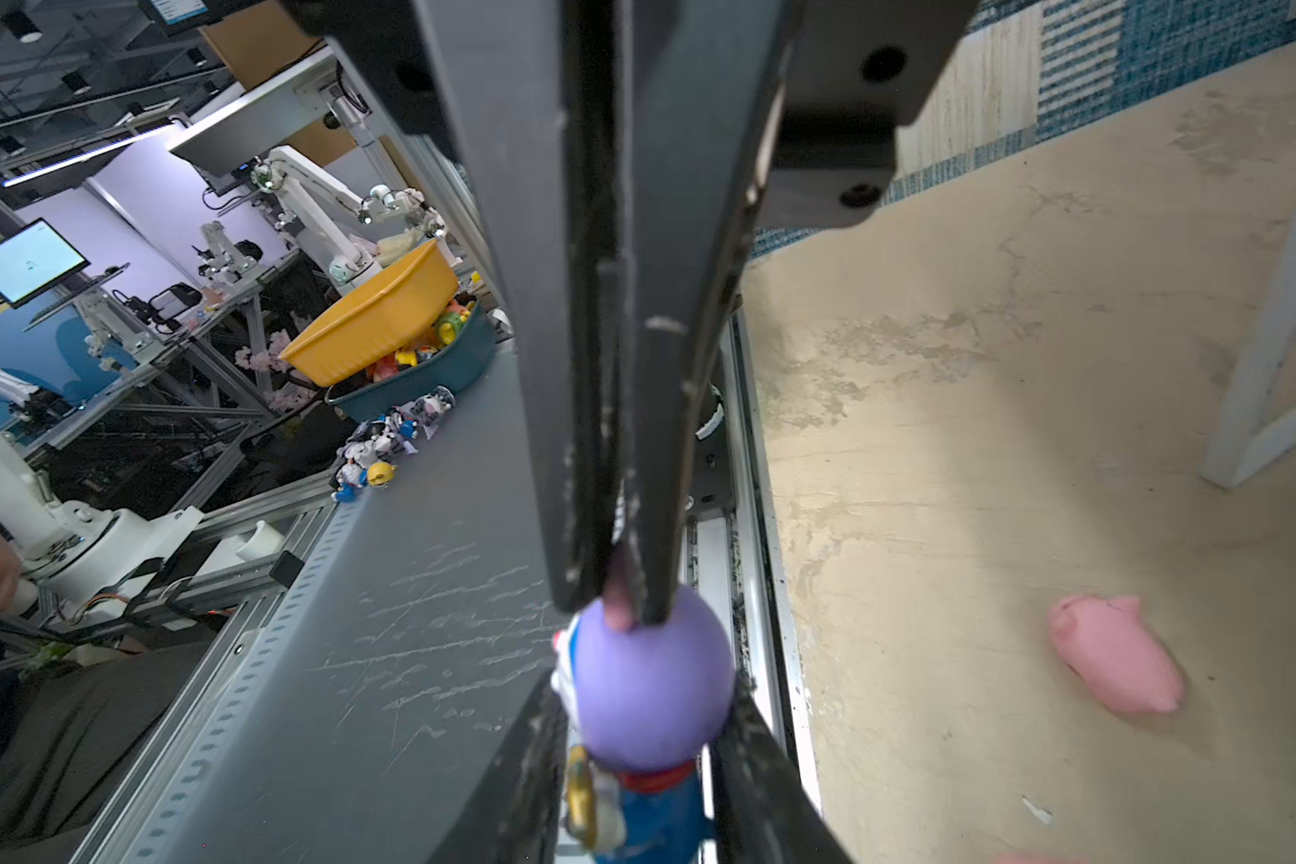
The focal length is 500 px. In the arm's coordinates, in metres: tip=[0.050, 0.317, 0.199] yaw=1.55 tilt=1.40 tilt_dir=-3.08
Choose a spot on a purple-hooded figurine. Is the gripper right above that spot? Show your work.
Purple-hooded figurine: at (652, 700)
Spot straight below the gripper: (634, 700)
Offset right in the image ≈ 0.014 m
Offset up in the image ≈ -0.013 m
Image right, in the arm's axes = (cos(yaw), sin(yaw)) = (cos(1.55), sin(1.55)) = (0.021, 1.000)
Image up, in the arm's axes = (-sin(yaw), cos(yaw)) = (-1.000, 0.021)
Move = offset right · image right + offset up · image up = 0.014 · (0.021, 1.000) + (-0.013) · (-1.000, 0.021) = (0.013, 0.014) m
Goal = tip + move = (0.050, 0.317) + (0.013, 0.014) = (0.063, 0.331) m
Distance to move = √(0.013² + 0.014²) = 0.019 m
Lined up (within 0.02 m)? 0.019 < 0.02, so yes
